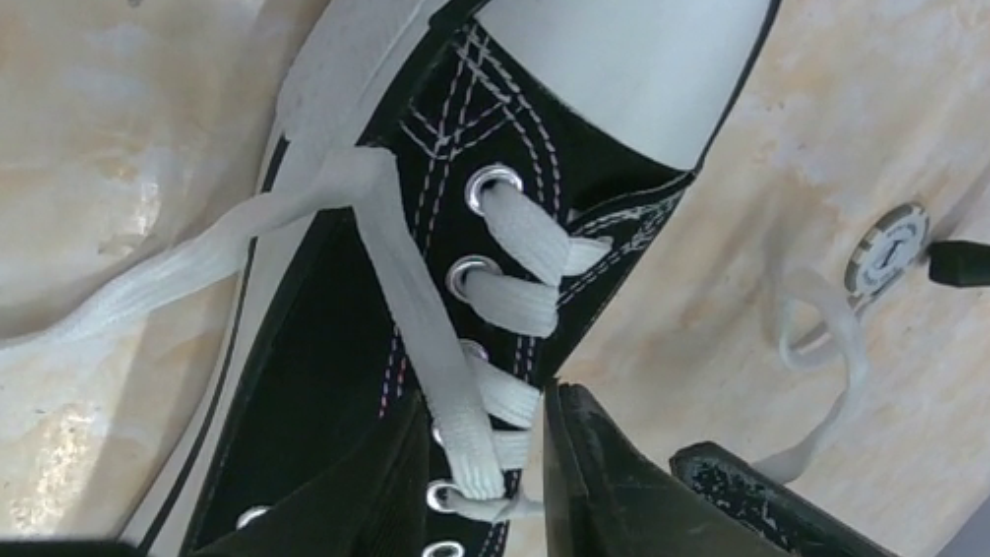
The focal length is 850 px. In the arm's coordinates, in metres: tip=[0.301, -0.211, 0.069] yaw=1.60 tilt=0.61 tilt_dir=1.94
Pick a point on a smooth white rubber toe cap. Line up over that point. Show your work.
Smooth white rubber toe cap: at (628, 16)
Where the gripper would land: (466, 372)
Offset right in the image ≈ 0.034 m
Offset up in the image ≈ 0.058 m
Image right, in the arm's axes = (cos(yaw), sin(yaw)) = (cos(1.60), sin(1.60)) = (-0.029, 1.000)
Image up, in the arm's axes = (-sin(yaw), cos(yaw)) = (-1.000, -0.029)
Move = offset right × image right + offset up × image up = 0.034 × (-0.029, 1.000) + 0.058 × (-1.000, -0.029) = (-0.059, 0.032) m
New position = tip + move = (0.301, -0.211) + (-0.059, 0.032) = (0.242, -0.179) m
Distance to move = √((-0.059)² + 0.032²) = 0.067 m
Lined up to begin with (within 0.02 m)? 0.067 ≥ 0.02, so no
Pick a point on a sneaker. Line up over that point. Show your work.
Sneaker: at (518, 75)
Where the gripper would land: (466, 372)
Offset right in the image ≈ 0.014 m
Offset up in the image ≈ 0.053 m
Image right, in the arm's axes = (cos(yaw), sin(yaw)) = (cos(1.60), sin(1.60)) = (-0.029, 1.000)
Image up, in the arm's axes = (-sin(yaw), cos(yaw)) = (-1.000, -0.029)
Move = offset right × image right + offset up × image up = 0.014 × (-0.029, 1.000) + 0.053 × (-1.000, -0.029) = (-0.053, 0.012) m
New position = tip + move = (0.301, -0.211) + (-0.053, 0.012) = (0.248, -0.199) m
Distance to move = √((-0.053)² + 0.012²) = 0.054 m
Lined up to begin with (within 0.02 m)? 0.054 ≥ 0.02, so no
